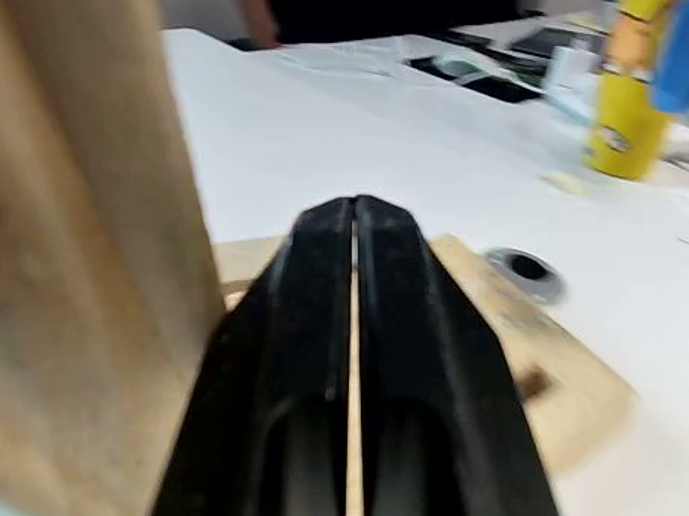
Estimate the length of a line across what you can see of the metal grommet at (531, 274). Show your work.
Real size ≈ 5.3 cm
Endpoints: (498, 249), (561, 298)
Size in the image = √((561 − 498)² + (298 − 249)²) = 80 px
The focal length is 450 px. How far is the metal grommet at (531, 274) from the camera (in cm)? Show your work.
Distance from the camera = focal length × real size ÷ size in the image = 450 × 5.3 ÷ 80 = 29.8 cm
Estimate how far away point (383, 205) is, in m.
0.085
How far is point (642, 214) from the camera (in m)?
0.412
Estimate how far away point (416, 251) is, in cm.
7.2
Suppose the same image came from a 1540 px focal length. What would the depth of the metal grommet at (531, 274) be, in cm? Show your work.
Distance from the camera = focal length × real size ÷ size in the image = 1540 × 5.3 ÷ 80 = 102.0 cm
